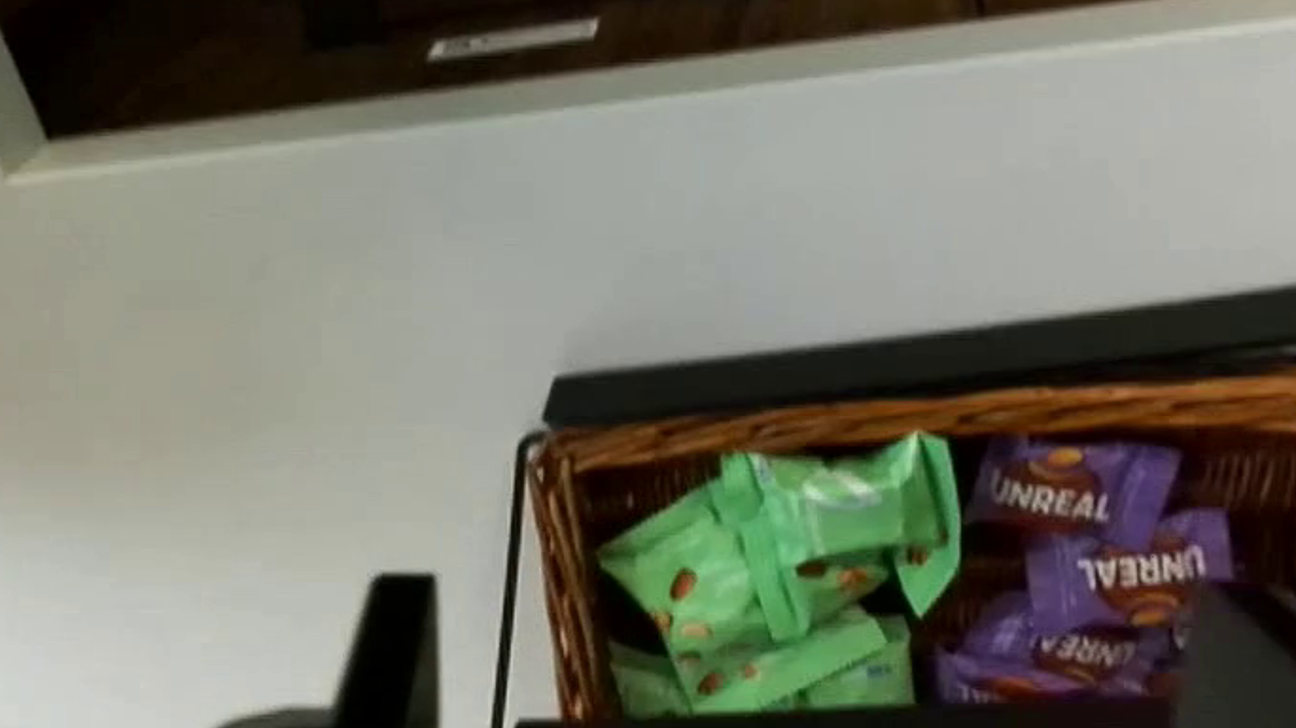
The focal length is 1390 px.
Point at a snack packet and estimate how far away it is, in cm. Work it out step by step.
Location: (1068, 488)
Opposite edges: (979, 473), (1166, 499)
Apparent size = √((1166 − 979)² + (499 − 473)²) = 189 px
Physical size ≈ 6.9 cm
Distance = focal length × physical size ÷ apparent size = 1390 × 6.9 ÷ 189 = 50.7 cm
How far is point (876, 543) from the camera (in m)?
0.53
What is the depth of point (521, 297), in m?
0.56
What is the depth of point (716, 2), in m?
0.56
